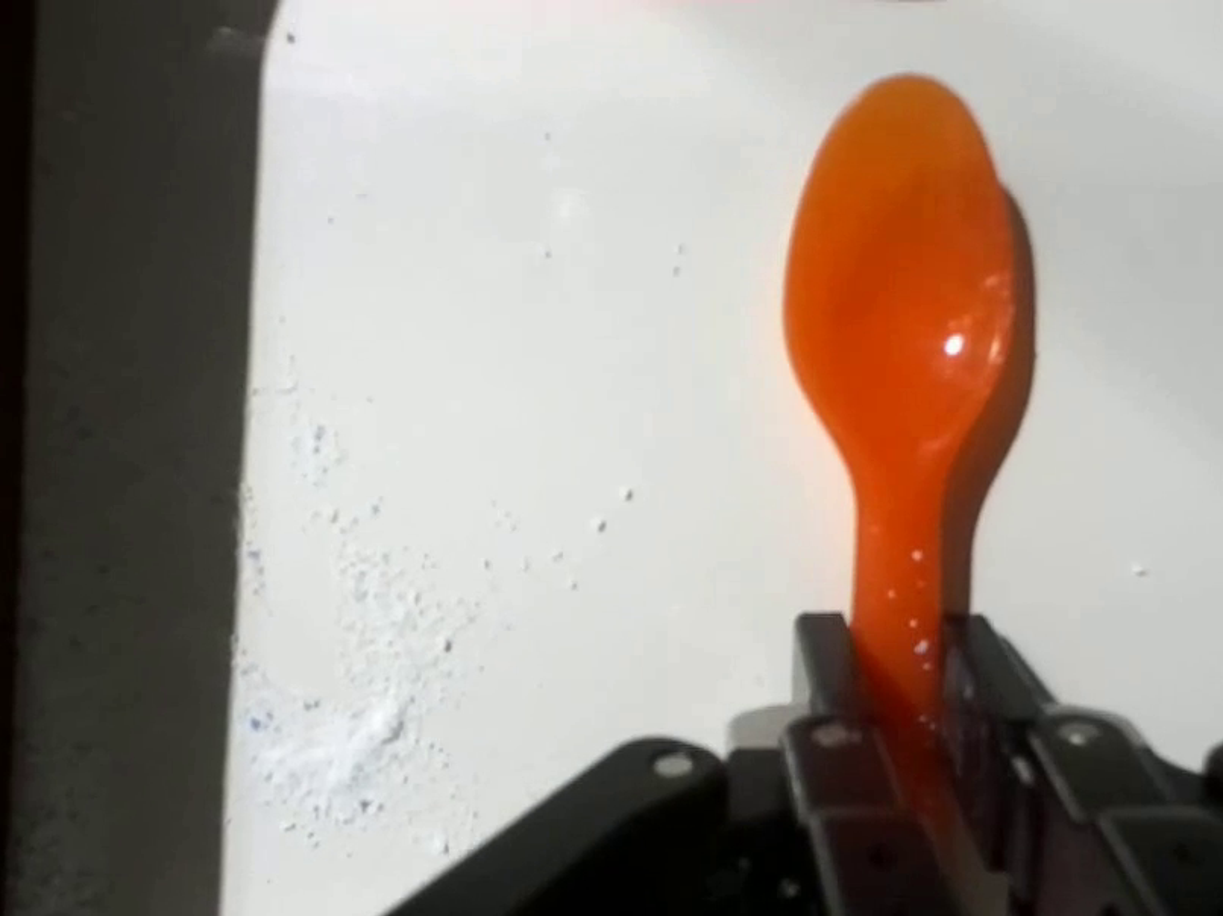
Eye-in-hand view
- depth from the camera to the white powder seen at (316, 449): 17.3cm.
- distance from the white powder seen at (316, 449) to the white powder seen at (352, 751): 4.8cm.
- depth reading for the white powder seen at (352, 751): 17.8cm.
